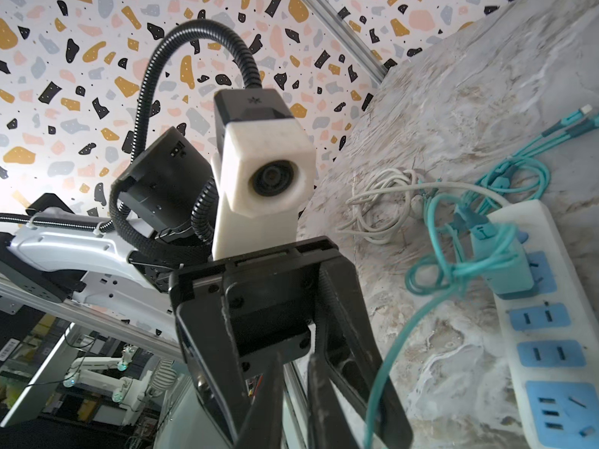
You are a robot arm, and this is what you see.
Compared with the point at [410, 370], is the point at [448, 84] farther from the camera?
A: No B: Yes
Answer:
B
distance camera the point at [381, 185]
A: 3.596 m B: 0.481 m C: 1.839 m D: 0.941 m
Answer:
B
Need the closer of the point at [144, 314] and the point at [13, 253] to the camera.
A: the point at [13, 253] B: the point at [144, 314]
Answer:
A
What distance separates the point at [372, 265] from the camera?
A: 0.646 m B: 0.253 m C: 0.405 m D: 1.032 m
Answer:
C
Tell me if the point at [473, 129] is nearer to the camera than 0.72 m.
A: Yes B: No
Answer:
A
